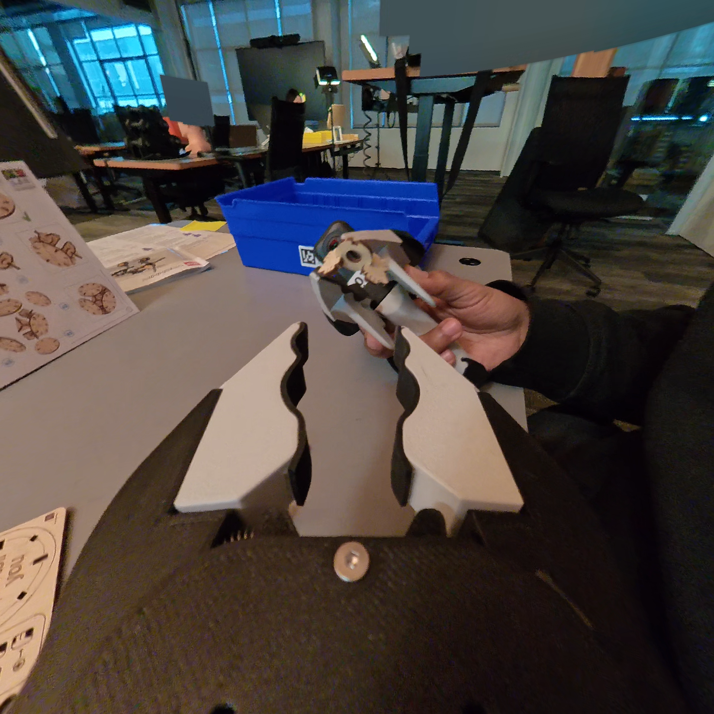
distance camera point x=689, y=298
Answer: About 1.85 m.
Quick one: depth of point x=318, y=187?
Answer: Maybe 0.57 m.
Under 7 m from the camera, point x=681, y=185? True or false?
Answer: true
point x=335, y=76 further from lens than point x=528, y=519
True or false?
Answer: true
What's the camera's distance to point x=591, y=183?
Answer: About 1.87 m.
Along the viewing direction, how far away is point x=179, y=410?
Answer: The depth is 0.25 m.
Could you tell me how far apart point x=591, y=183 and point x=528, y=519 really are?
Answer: 2.57 m or so.
